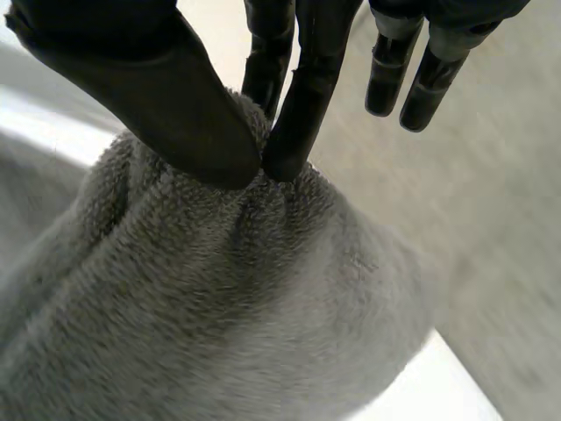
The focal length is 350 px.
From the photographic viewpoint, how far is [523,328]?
53.8 cm

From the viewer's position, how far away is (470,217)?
606 millimetres

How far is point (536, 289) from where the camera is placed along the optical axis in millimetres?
535

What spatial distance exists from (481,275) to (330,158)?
39.0 centimetres

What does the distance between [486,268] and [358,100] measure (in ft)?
1.422

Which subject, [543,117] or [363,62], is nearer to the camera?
[543,117]

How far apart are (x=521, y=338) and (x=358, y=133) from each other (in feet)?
1.580

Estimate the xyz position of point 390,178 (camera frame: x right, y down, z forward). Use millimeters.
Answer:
(232, -60, 708)

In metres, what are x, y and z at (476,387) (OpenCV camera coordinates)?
(0.330, 0.298, 0.567)

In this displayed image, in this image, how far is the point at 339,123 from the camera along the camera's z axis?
2.634 feet

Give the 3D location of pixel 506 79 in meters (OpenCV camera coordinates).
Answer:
(0.400, -0.224, 0.597)

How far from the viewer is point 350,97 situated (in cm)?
79.3

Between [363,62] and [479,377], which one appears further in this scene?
[363,62]

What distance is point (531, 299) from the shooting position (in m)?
0.536

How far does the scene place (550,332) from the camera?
1.698 ft

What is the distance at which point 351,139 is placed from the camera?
0.778m

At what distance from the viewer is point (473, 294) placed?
0.587 metres

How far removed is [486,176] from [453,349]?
0.306 metres

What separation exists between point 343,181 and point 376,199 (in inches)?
3.55

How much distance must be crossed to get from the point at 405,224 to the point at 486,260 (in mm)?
152

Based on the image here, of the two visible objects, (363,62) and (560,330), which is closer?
(560,330)
